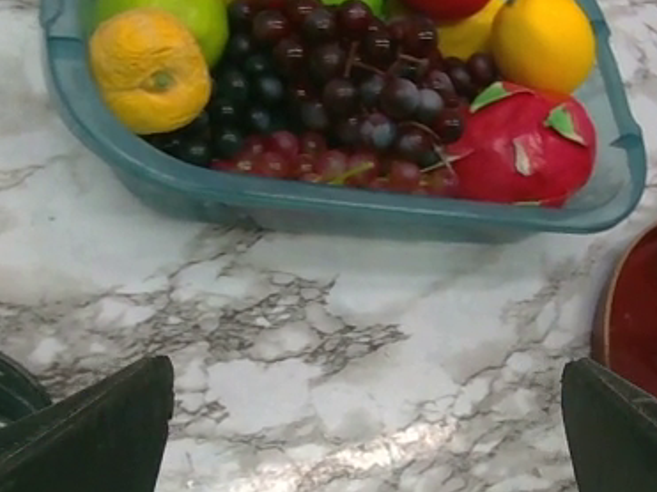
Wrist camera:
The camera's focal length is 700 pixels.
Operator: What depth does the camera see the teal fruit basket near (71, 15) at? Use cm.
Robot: 35 cm
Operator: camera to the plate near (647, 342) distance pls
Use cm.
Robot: 49 cm
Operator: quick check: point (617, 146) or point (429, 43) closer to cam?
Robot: Point (429, 43)
